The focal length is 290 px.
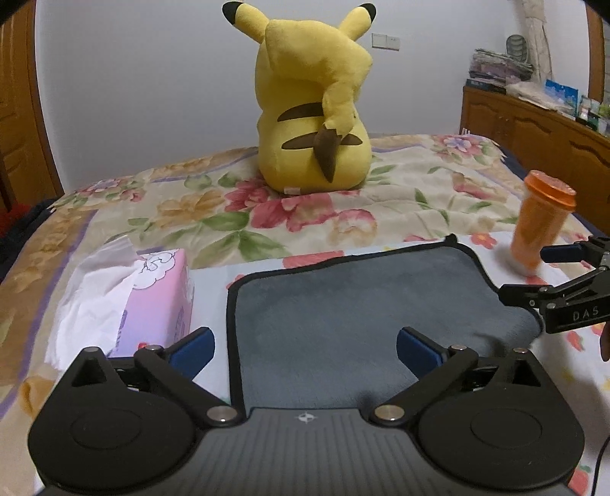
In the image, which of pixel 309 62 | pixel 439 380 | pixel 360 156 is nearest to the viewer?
pixel 439 380

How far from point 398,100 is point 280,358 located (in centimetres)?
167.6

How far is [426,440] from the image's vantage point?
0.158ft

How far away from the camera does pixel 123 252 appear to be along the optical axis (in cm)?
23.1

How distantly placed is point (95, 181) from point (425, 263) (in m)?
1.74

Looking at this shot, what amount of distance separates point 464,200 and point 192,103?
131.8 centimetres

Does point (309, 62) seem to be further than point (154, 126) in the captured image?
No

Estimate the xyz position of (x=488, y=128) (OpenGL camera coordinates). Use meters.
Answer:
(1.086, 0.817, -1.316)

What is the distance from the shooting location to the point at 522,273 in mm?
317

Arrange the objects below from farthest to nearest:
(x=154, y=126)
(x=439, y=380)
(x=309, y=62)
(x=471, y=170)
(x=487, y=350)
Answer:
(x=154, y=126)
(x=471, y=170)
(x=309, y=62)
(x=487, y=350)
(x=439, y=380)

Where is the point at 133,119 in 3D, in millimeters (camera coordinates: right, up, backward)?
(-916, 756, -1135)

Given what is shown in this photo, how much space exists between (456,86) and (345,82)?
1556 mm

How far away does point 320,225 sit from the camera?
455 millimetres

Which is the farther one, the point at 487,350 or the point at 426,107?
the point at 426,107

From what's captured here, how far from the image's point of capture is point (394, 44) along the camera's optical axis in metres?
1.18

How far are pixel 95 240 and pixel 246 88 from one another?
1.15 meters

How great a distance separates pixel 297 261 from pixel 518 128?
1.54m

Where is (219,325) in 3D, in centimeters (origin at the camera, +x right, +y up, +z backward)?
(-8.8, -6.1, -26.8)

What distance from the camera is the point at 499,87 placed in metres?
1.12

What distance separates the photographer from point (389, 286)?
0.29 m

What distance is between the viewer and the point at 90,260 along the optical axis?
204 mm

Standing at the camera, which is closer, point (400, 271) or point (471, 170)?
point (400, 271)

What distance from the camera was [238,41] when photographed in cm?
104.1
